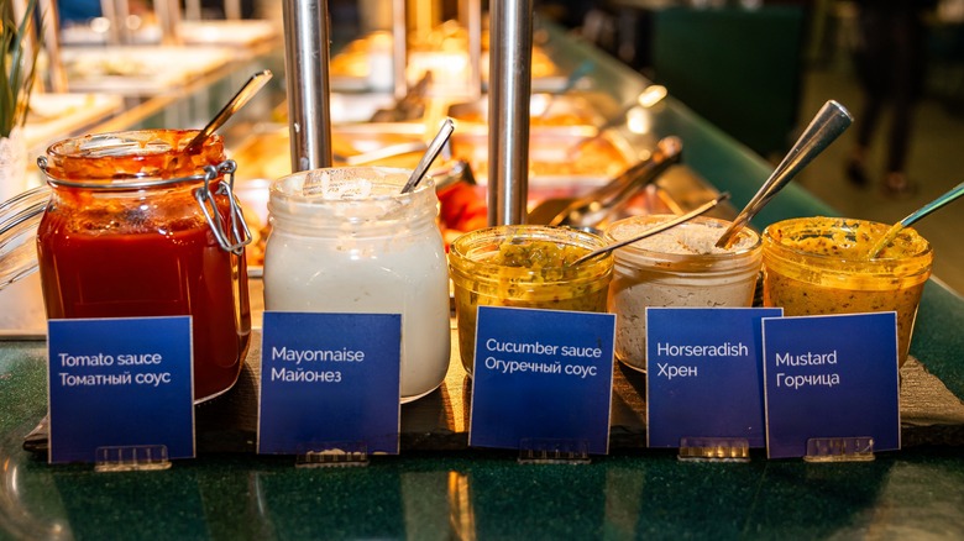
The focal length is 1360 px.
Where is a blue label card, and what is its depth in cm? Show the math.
Pixel: (120, 385)
Opposite edges: (48, 402), (192, 369)
Span in pixels = √((192 − 48)² + (402 − 369)²) = 148 px
True span ≈ 7.6 cm
Depth = focal length × true span ÷ span in pixels = 1360 × 7.6 ÷ 148 = 69.8 cm
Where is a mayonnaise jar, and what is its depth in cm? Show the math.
Pixel: (363, 258)
Opposite edges: (287, 177), (448, 367)
Span in pixels = √((448 − 287)² + (367 − 177)²) = 249 px
True span ≈ 13.2 cm
Depth = focal length × true span ÷ span in pixels = 1360 × 13.2 ÷ 249 = 72.1 cm
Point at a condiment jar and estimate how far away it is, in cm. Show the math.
Pixel: (148, 241)
Opposite edges: (67, 140), (242, 364)
Span in pixels = √((242 − 67)² + (364 − 140)²) = 284 px
True span ≈ 15.1 cm
Depth = focal length × true span ÷ span in pixels = 1360 × 15.1 ÷ 284 = 72.3 cm
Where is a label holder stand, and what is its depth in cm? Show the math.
Pixel: (131, 458)
Opposite edges: (94, 460), (167, 457)
Span in pixels = √((167 − 94)² + (460 − 457)²) = 73 px
True span ≈ 3.8 cm
Depth = focal length × true span ÷ span in pixels = 1360 × 3.8 ÷ 73 = 70.8 cm
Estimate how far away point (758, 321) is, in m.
0.725
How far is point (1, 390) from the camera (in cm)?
80.4
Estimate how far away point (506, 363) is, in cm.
71.4
